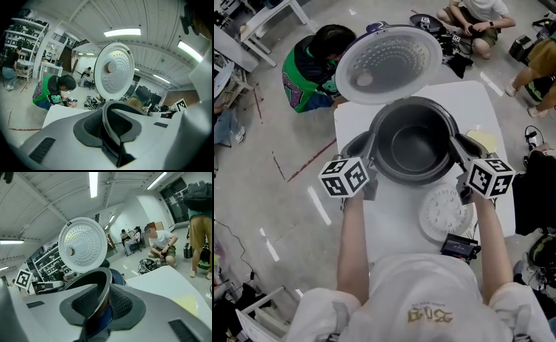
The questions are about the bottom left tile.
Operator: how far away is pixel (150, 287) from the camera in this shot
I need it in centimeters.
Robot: Around 29 centimeters.
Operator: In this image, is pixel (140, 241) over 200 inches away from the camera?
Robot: No.
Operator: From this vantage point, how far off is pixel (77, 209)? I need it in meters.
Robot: Around 2.13 meters.
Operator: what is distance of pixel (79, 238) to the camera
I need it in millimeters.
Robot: Around 277 millimeters.
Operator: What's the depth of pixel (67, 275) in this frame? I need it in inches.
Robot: Around 100 inches.
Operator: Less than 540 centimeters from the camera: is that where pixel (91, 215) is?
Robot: Yes.
